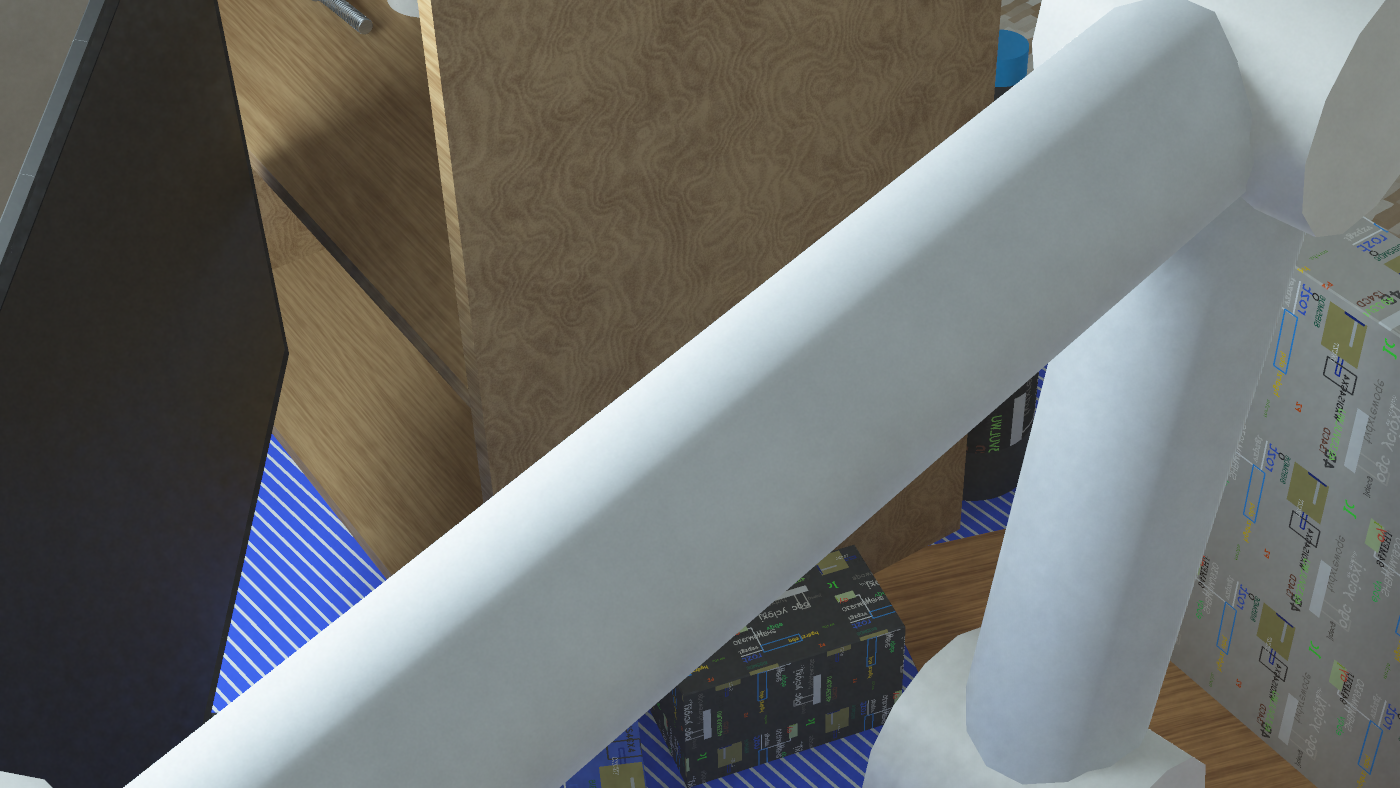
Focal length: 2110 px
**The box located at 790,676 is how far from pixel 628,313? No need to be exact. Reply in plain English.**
Measured in 3D, the distance from pixel 628,313 to the box located at 790,676 is 23 centimetres.

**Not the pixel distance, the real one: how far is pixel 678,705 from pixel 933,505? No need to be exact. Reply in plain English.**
Measured in 3D, the distance from pixel 678,705 to pixel 933,505 is 23 centimetres.

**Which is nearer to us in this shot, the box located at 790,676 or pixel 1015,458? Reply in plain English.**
Of the box located at 790,676 and pixel 1015,458, the shallower in depth is the box located at 790,676.

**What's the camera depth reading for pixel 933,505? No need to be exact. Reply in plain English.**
The estimated depth of pixel 933,505 from the camera is 124 centimetres.

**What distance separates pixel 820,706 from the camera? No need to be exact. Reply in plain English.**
The depth of pixel 820,706 is 113 centimetres.

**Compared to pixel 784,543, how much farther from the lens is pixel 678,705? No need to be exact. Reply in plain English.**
Behind pixel 784,543, at a greater camera distance, sits pixel 678,705, by 45 centimetres.

